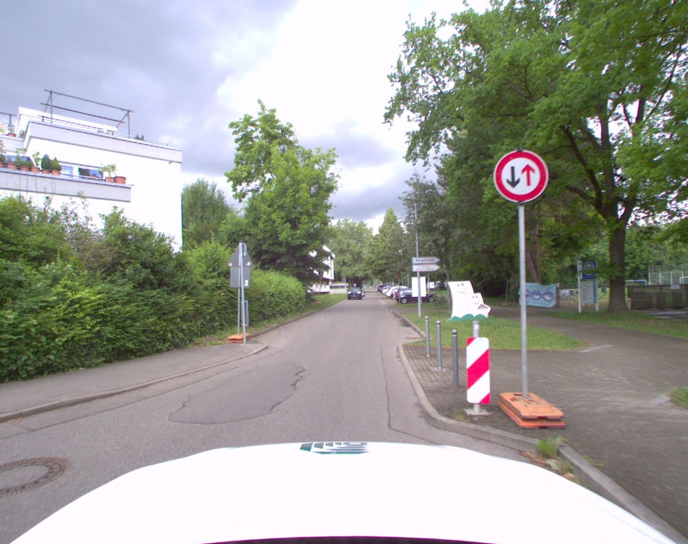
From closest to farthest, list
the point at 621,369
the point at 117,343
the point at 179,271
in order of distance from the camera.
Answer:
the point at 621,369, the point at 117,343, the point at 179,271

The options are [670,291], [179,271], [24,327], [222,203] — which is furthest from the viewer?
[222,203]

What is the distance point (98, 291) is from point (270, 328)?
26.9ft

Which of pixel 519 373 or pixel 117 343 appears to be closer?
pixel 519 373

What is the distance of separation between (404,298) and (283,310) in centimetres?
2250

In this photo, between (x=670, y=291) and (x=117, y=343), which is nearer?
(x=117, y=343)

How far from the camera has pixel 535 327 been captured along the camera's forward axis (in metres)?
16.5

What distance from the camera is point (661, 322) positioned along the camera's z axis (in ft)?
57.1

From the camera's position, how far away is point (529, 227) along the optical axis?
94.5 ft

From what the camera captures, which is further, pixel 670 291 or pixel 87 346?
pixel 670 291

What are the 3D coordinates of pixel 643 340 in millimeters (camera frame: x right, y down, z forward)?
(8946, 2045, 12709)

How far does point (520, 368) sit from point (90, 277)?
29.5 ft

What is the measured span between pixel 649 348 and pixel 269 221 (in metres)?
22.1

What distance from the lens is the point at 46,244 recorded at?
8078mm

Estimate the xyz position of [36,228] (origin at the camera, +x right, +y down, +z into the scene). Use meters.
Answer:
(-6.89, -0.96, 8.94)

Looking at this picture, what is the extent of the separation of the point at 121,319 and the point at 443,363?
6.96m

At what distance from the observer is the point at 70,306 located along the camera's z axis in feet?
25.7

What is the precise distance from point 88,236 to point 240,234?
21013 mm

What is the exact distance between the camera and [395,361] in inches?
356

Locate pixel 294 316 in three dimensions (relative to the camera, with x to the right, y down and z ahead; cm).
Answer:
(-279, 241, 2228)

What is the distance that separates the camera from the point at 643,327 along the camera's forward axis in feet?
53.0

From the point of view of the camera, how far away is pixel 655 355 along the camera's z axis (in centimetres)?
988

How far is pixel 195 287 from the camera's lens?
11.6 meters
